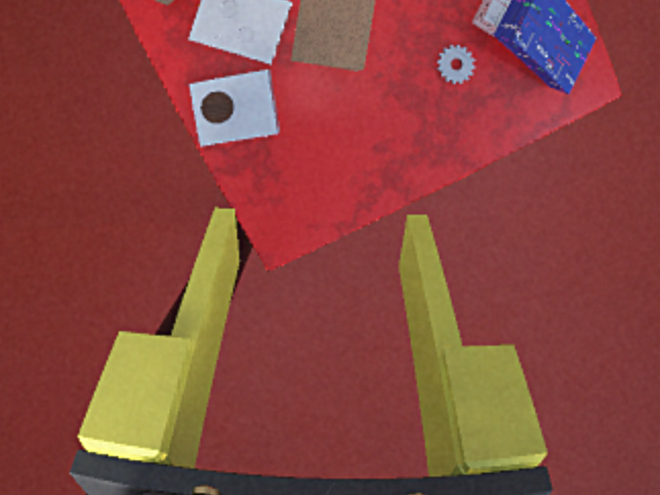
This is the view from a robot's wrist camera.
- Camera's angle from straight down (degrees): 21
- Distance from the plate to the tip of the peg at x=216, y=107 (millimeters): 9
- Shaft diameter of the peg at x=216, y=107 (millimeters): 36
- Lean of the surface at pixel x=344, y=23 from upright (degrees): 36
